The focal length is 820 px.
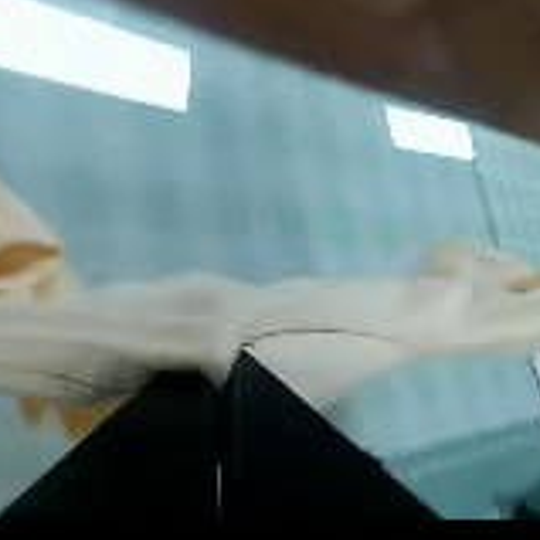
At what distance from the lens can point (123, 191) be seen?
612 mm

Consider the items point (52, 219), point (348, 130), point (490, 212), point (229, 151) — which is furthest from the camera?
point (490, 212)

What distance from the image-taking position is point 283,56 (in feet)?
2.649

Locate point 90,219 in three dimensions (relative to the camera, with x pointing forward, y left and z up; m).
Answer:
(0.584, 0.130, 0.037)

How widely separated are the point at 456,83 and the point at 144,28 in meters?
0.528

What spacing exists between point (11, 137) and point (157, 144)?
133 mm

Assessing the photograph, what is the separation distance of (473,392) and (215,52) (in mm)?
447

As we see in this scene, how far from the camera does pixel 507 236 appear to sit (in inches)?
41.09

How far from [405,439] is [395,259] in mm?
186

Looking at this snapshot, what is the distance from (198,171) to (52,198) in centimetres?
14.9

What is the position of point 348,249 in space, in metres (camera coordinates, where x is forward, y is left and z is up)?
(0.801, -0.076, 0.020)

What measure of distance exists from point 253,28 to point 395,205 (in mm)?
243

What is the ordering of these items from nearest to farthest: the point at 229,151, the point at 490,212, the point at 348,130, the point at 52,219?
the point at 52,219 → the point at 229,151 → the point at 348,130 → the point at 490,212

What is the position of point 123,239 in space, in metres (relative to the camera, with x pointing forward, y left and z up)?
(0.603, 0.109, 0.023)

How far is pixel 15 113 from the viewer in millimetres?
552

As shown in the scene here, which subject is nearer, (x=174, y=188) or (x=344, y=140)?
(x=174, y=188)

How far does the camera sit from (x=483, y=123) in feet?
3.597

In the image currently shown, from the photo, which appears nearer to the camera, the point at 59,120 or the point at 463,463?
the point at 59,120

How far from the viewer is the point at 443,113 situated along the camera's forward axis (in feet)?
3.352

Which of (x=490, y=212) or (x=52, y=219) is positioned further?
(x=490, y=212)

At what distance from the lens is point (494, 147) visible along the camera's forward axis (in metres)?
1.096

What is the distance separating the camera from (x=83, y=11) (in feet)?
2.086

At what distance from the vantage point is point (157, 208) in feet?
2.078
